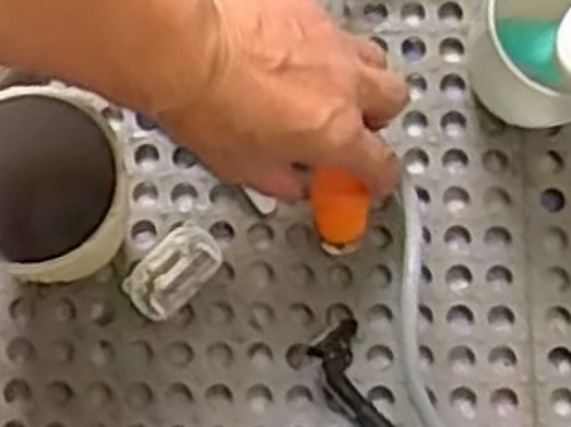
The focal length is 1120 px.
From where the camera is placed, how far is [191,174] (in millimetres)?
583

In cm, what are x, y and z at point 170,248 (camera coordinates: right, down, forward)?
(-5.7, 1.7, 55.5)

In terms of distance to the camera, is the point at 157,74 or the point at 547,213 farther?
the point at 547,213

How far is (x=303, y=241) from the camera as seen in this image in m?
0.579

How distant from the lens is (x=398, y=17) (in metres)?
0.603

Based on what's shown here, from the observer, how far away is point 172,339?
568 mm

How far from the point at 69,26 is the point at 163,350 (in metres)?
0.244

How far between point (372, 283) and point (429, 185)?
0.059m

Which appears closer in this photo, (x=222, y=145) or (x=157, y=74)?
(x=157, y=74)

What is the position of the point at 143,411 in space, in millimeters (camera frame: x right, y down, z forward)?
(-70, 97, 556)

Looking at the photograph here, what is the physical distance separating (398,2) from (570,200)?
0.449 feet

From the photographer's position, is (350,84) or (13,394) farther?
(13,394)

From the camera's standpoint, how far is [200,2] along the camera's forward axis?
0.437 metres

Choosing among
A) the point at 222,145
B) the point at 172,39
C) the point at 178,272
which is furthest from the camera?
the point at 178,272

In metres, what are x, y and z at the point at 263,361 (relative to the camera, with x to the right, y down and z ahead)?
(-0.011, 0.073, 0.565)

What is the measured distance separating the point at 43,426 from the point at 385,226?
0.197m

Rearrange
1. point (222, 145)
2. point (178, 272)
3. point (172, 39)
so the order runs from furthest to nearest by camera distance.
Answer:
point (178, 272)
point (222, 145)
point (172, 39)

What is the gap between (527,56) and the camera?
0.543 m

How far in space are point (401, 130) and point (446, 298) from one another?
90mm

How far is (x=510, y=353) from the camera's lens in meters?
0.572

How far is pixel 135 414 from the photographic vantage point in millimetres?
555

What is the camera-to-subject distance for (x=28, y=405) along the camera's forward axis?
1.821 feet

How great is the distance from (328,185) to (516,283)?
4.37 inches
